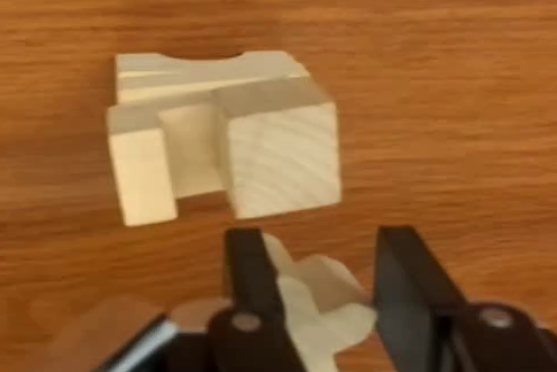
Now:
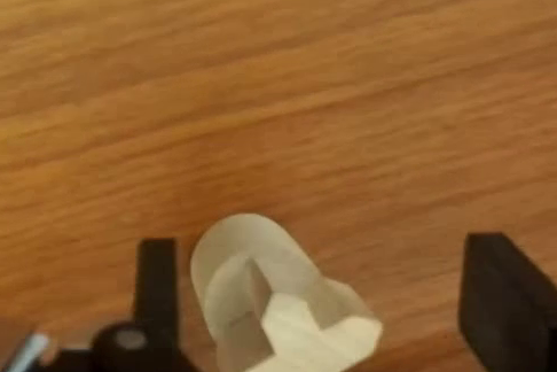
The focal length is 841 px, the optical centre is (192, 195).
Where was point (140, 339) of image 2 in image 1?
on the gripper
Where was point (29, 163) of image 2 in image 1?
out of view
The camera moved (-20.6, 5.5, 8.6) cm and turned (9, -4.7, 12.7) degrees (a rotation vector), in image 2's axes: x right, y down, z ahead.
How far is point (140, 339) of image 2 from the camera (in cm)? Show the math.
Match in image 1: it moves with the camera, so can't triangulate
Estimated depth ≈ 11.9 cm
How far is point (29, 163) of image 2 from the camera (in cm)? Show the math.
Match in image 1: out of view, so can't triangulate
Estimated depth ≈ 20.2 cm
